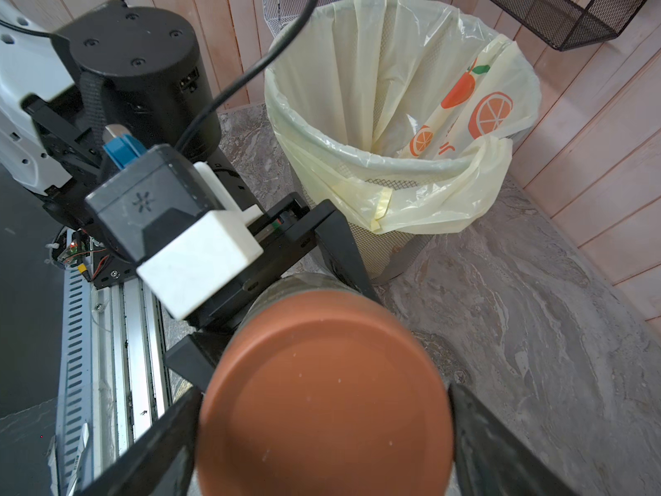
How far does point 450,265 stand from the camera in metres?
0.487

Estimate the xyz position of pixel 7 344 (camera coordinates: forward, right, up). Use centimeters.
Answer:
(40.7, -47.9, -13.3)

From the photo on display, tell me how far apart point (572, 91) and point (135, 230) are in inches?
26.30

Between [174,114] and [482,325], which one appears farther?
[482,325]

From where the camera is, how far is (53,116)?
0.596 ft

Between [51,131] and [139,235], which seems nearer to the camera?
[139,235]

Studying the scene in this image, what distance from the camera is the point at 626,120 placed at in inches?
16.78

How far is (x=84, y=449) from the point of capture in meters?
0.354

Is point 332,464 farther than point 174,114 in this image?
No

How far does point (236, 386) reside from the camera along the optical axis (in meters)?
0.077

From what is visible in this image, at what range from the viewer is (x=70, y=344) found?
0.411 meters

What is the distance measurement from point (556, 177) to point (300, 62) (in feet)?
1.729

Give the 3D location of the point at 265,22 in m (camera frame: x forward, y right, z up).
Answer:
(0.609, -0.145, 0.469)

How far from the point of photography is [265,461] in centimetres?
8.1

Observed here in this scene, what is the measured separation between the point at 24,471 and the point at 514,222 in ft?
2.671

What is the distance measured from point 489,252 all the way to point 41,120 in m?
0.582

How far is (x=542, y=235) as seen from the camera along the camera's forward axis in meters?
0.519

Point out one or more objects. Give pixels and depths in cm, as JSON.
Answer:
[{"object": "cream orange-print liner", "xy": [501, 158], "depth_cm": 20.9}]
